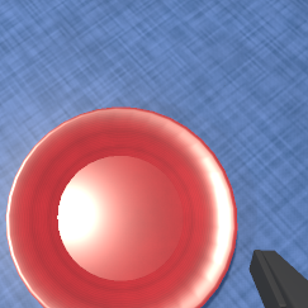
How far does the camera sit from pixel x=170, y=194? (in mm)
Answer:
341 mm
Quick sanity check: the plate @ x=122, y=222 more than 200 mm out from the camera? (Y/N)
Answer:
Y
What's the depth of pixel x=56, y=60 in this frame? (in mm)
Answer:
379 mm
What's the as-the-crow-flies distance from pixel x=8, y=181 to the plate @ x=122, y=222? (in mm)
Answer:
106 mm
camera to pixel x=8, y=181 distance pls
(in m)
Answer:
0.338 m
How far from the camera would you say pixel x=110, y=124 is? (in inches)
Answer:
13.6 in
